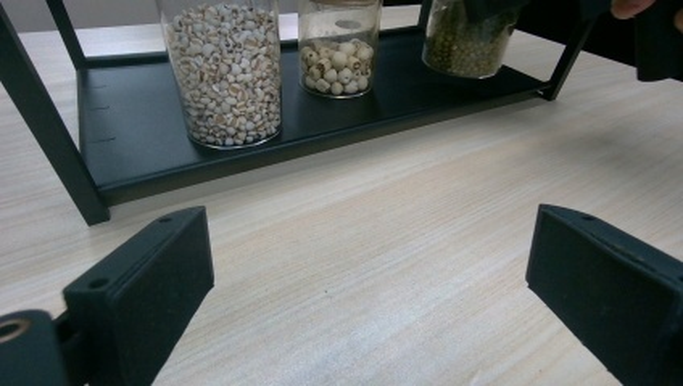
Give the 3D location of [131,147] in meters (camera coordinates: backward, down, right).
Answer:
(-0.232, -0.031, -0.140)

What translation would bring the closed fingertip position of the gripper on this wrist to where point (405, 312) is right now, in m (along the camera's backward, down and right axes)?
(-0.046, 0.047, 0.019)

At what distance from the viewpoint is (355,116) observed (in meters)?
0.289

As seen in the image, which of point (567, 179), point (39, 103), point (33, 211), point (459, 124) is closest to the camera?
point (39, 103)

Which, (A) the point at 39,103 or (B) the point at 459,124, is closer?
(A) the point at 39,103

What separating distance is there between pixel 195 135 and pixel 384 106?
6.24 inches

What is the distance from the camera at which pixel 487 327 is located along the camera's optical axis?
0.157 metres

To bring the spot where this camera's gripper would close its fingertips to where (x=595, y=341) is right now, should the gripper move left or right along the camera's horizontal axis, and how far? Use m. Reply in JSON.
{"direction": "right", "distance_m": 0.045}

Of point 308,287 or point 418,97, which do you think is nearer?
point 308,287

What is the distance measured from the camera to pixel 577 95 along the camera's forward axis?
0.398 metres

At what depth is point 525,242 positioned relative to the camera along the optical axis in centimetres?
20.3

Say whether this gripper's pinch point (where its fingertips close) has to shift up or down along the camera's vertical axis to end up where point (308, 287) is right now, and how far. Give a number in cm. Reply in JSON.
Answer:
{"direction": "down", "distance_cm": 3.7}

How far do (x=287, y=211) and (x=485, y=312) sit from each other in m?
0.118

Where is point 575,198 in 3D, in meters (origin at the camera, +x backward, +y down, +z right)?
(-0.239, 0.004, 0.161)

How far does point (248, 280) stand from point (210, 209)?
0.188ft

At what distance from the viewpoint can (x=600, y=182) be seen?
25.8cm

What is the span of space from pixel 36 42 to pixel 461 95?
1.553ft

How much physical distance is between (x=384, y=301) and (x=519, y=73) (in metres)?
0.365

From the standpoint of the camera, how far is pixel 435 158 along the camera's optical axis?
266 mm

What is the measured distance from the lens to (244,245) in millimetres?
183

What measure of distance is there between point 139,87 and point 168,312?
11.62 inches

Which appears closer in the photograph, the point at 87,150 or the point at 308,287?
the point at 308,287

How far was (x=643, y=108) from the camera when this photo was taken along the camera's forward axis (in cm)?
38.4

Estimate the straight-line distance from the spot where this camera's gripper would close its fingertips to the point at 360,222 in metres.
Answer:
0.091

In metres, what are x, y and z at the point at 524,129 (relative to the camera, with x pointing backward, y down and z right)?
(-0.318, -0.059, 0.167)

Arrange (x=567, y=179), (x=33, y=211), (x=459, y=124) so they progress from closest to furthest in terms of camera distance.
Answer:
(x=33, y=211), (x=567, y=179), (x=459, y=124)

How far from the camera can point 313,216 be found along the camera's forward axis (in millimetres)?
205
